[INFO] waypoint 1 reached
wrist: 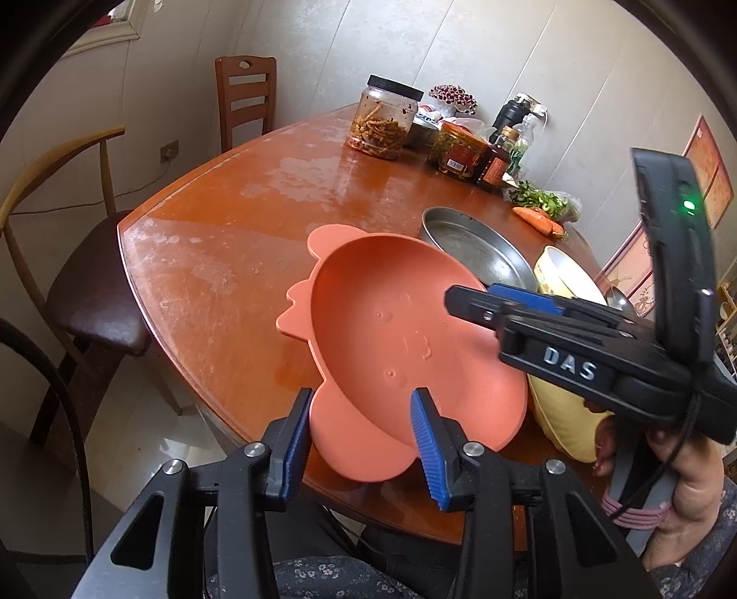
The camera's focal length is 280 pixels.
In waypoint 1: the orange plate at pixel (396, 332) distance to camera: 17.2 cm
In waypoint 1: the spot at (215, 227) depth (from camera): 19.1 cm
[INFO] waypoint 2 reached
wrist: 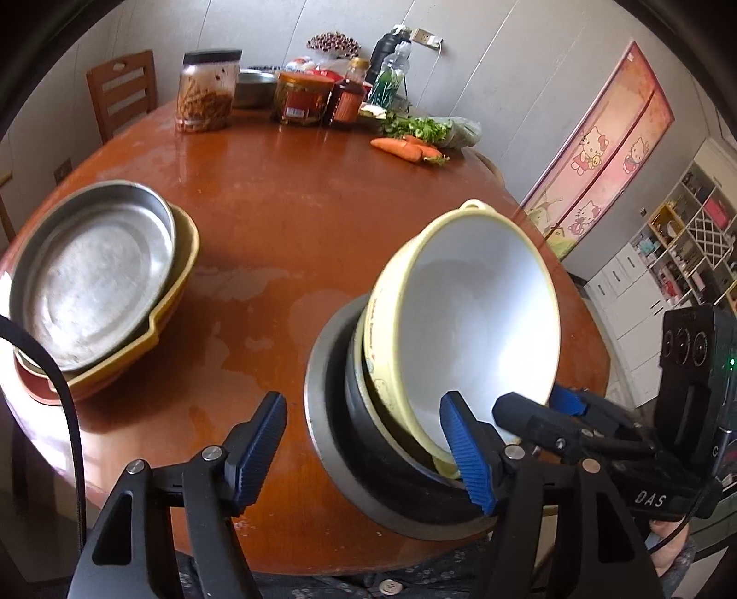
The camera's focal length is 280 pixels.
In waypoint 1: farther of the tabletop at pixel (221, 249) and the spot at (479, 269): the spot at (479, 269)
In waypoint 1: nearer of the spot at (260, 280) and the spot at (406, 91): the spot at (260, 280)
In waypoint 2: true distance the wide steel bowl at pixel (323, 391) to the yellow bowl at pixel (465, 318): 8.7 cm
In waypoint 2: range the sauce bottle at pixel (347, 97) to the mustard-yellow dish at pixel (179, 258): 43.9 cm
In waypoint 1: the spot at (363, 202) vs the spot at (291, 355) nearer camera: the spot at (291, 355)
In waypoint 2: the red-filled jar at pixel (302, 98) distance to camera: 35.7 cm
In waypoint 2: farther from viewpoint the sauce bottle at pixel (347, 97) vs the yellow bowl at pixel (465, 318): the sauce bottle
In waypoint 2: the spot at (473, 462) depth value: 7.8 cm
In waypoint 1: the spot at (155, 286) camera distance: 14.1 cm
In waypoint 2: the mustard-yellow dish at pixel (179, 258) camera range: 13.4 cm
